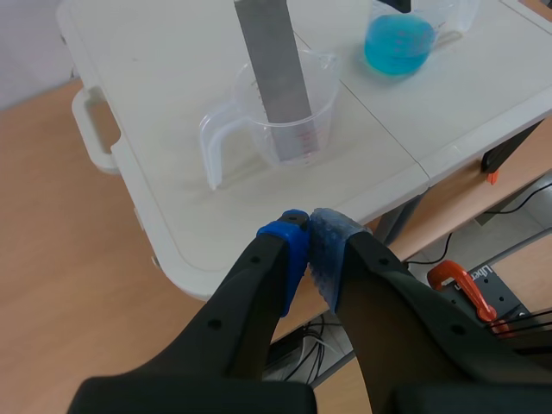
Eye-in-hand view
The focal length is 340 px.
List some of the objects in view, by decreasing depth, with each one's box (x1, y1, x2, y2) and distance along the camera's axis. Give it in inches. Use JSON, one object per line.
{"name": "orange clamp", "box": [428, 260, 497, 323], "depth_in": 19.8}
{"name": "clear plastic measuring cup", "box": [365, 0, 480, 75], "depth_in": 14.1}
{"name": "clear plastic measuring cup", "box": [200, 50, 340, 190], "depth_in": 12.0}
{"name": "gray metal strip", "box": [235, 0, 319, 161], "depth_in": 11.6}

